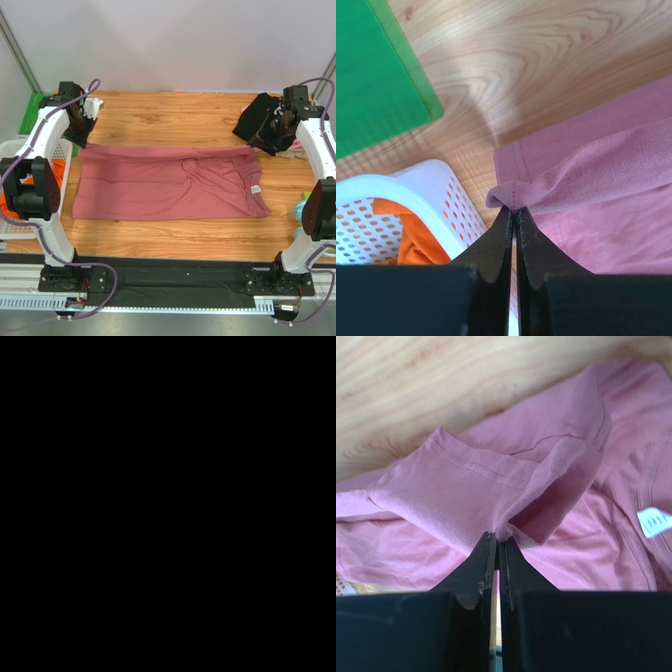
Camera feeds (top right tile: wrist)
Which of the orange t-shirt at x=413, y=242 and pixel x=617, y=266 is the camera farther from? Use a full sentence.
Looking at the orange t-shirt at x=413, y=242 and pixel x=617, y=266, the one further back is pixel x=617, y=266.
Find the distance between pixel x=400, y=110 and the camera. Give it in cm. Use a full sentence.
From the lens, pixel x=400, y=110 is about 25.3 cm away.
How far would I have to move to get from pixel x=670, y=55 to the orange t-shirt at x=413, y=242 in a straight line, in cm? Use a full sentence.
The distance of pixel x=670, y=55 from the orange t-shirt at x=413, y=242 is about 24.6 cm.
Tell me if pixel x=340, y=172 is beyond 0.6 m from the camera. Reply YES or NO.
NO
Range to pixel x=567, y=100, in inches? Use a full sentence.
From the lens, pixel x=567, y=100 is about 9.2 in away.
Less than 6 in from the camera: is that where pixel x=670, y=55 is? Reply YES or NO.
NO
